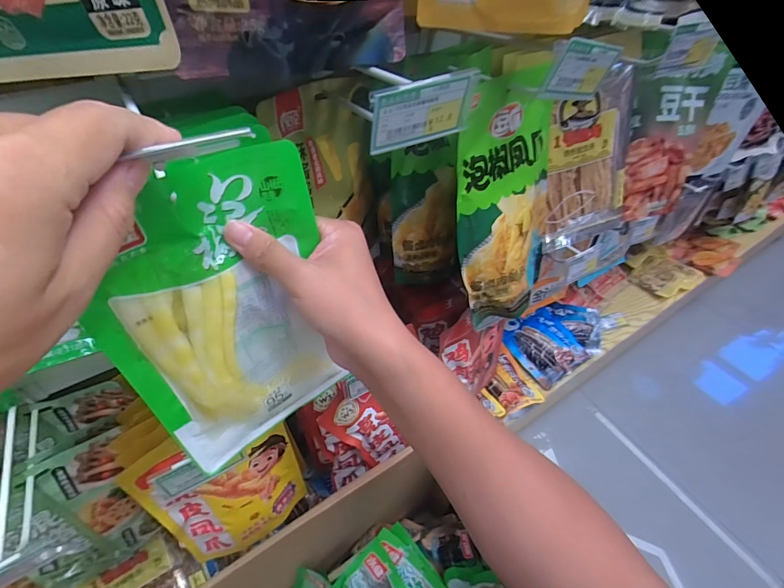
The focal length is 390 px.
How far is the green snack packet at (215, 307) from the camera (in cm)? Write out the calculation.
Edge pixels: (81, 325), (300, 161)
Real size ≈ 19.8 cm
Apparent size = √((300 - 81)² + (325 - 161)²) = 274 px
Depth = focal length · real size / apparent size = 390 · 19.8 / 274 = 28.2 cm
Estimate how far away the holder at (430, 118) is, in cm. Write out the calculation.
Edge pixels: (370, 153), (478, 72)
Real size ≈ 9.0 cm
Apparent size = √((478 - 370)² + (153 - 72)²) = 135 px
Depth = focal length · real size / apparent size = 390 · 9.0 / 135 = 26.0 cm
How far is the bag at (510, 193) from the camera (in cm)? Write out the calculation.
Edge pixels: (504, 77), (485, 325)
Real size ≈ 28.0 cm
Apparent size = √((504 - 485)² + (325 - 77)²) = 249 px
Depth = focal length · real size / apparent size = 390 · 28.0 / 249 = 43.9 cm
